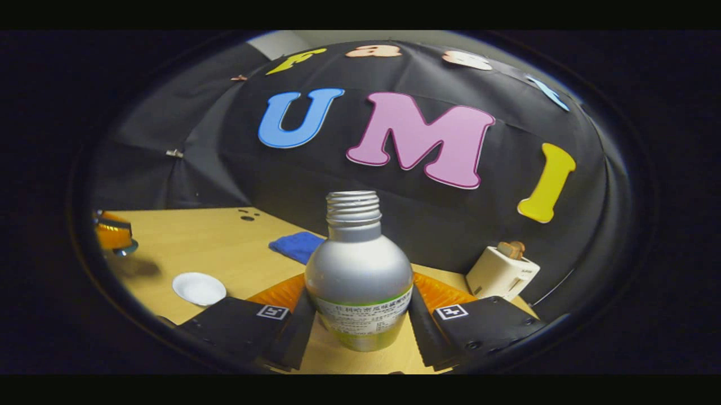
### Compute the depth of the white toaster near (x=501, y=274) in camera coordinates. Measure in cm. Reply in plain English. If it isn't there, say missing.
The z-distance from the camera to the white toaster near (x=501, y=274) is 32.6 cm.

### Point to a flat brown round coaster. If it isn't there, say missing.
missing

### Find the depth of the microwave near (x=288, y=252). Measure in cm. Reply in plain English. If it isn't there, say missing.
missing

